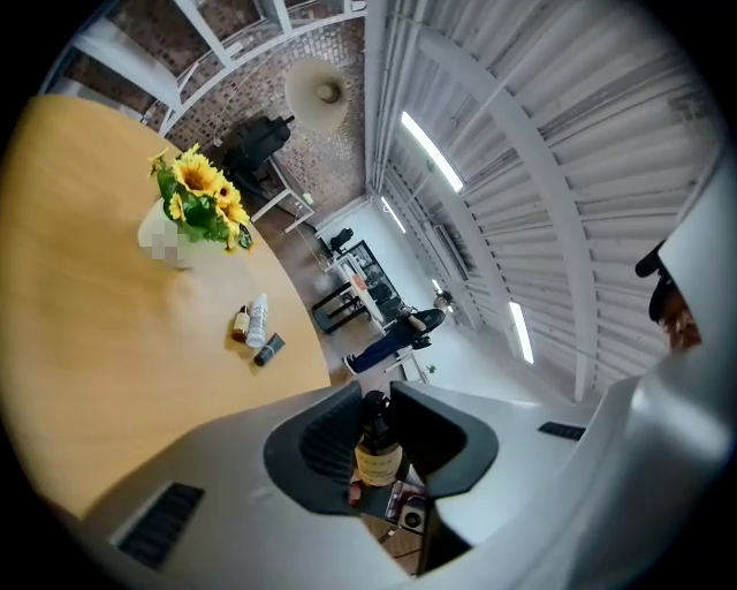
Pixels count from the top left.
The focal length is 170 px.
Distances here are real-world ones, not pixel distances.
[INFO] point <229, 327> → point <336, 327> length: 2.24 m
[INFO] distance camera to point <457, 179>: 1.63 m
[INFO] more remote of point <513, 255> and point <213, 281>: Point <513, 255>
